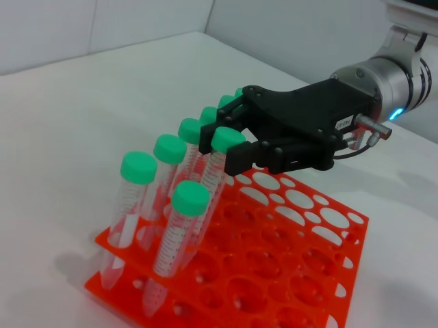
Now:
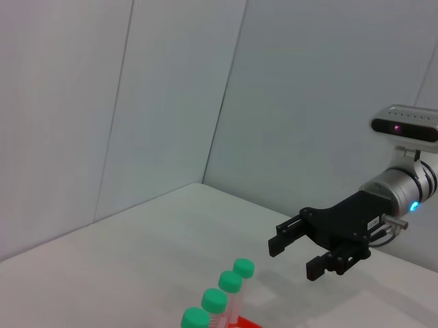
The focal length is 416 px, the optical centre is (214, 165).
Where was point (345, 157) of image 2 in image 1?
[361, 15]
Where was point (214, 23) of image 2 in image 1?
out of view
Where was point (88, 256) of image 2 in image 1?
[82, 84]
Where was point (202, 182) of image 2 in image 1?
[205, 31]
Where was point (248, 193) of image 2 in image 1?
[251, 49]
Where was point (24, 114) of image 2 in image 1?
out of view
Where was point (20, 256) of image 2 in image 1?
[11, 74]
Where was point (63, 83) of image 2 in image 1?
out of view
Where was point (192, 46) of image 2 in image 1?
out of view
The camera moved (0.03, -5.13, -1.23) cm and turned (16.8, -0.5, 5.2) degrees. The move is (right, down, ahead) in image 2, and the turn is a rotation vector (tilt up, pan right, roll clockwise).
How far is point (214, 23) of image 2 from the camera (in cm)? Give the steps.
In image 1: out of view, so can't triangulate
Estimated depth ≈ 78.5 cm
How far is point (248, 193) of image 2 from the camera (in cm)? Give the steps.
In image 1: (251, 49)
Lens distortion: small
Corrected for the turn = (251, 49) rotated by (-16.8, 0.5, -5.2) degrees = (248, 171)
Shift in y = 171 - 193 = -22 px
Pixels from centre = 171 - 165 = 6 px
Depth = (focal length · move down - pixels from centre · move ahead) / shift = (416 · (-5.13) - 6 · (-1.23)) / (-22) = (-2134.08 - (-7.38)) / (-22) = -2126.7 / (-22) = 96.7 cm
